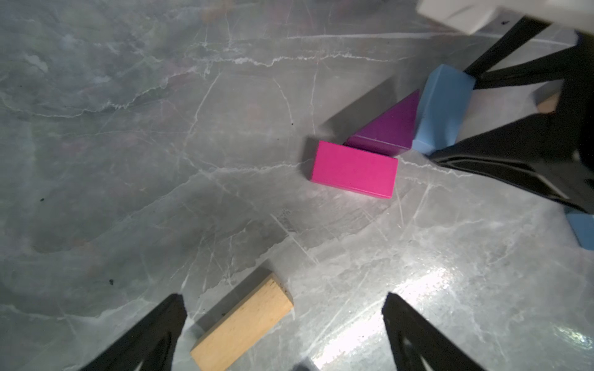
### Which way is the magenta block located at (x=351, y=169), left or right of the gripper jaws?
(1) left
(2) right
2

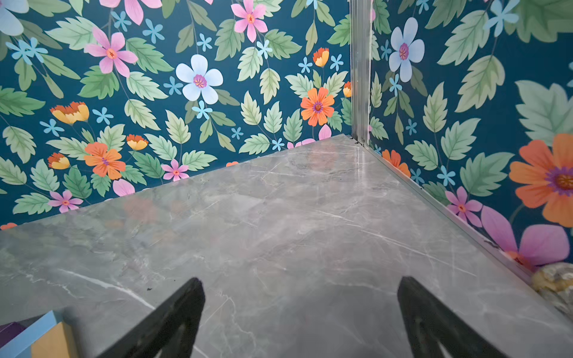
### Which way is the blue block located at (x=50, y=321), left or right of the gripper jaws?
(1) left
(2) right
1

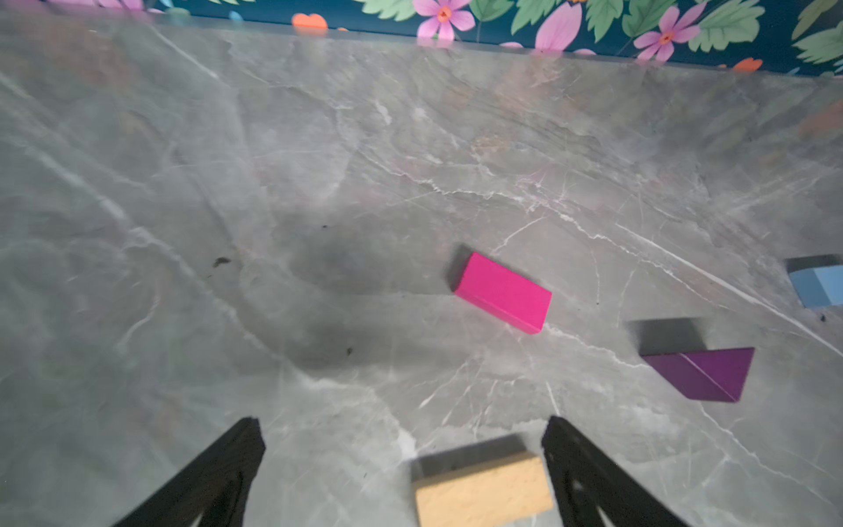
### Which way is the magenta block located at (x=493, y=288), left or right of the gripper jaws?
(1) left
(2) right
2

